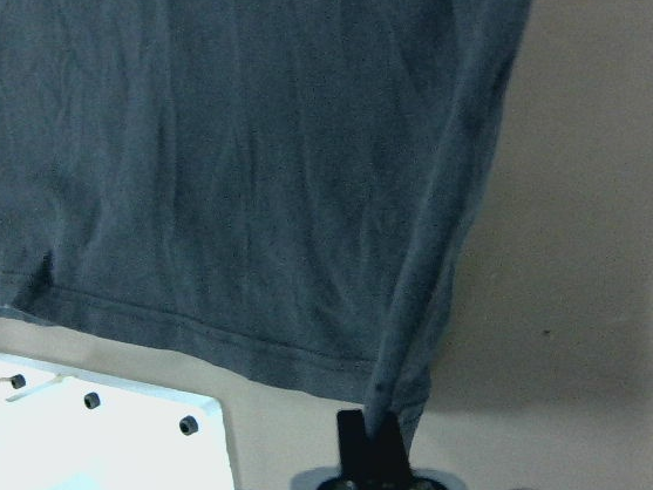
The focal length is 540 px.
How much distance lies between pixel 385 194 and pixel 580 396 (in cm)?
10.3

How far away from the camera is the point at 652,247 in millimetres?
174

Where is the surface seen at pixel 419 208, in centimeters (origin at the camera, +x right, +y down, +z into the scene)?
(3.5, -1.4, 20.7)

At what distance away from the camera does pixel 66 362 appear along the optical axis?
1.153ft

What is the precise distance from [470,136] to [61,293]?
262 mm

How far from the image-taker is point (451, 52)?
0.19m

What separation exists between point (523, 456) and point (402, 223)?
0.10m

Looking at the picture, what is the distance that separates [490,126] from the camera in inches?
7.09

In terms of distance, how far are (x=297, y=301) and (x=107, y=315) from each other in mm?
131

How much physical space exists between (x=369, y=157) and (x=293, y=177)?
0.119 feet

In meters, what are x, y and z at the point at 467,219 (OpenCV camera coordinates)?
(0.048, -0.009, 0.187)

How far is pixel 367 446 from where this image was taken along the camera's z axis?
13.1cm

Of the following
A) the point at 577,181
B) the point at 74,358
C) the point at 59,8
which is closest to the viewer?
the point at 577,181

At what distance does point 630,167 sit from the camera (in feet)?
0.56

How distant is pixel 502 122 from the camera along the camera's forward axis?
0.19m

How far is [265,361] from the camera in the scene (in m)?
0.26

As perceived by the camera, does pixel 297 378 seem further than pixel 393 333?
Yes

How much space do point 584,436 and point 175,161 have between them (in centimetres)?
20.8

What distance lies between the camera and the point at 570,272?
0.614 feet

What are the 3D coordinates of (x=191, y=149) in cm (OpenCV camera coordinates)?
(-6.3, -4.4, 25.2)

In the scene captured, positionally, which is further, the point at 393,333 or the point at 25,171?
the point at 25,171

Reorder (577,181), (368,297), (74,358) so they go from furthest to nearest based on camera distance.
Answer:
(74,358), (368,297), (577,181)

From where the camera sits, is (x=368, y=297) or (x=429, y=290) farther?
(x=368, y=297)
